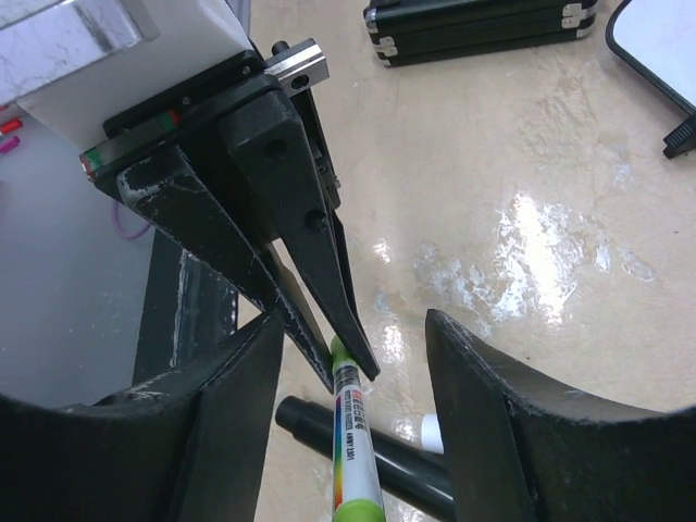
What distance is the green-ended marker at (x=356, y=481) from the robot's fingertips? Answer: 64 mm
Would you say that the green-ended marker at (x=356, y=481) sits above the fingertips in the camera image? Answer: no
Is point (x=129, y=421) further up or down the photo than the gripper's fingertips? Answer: down
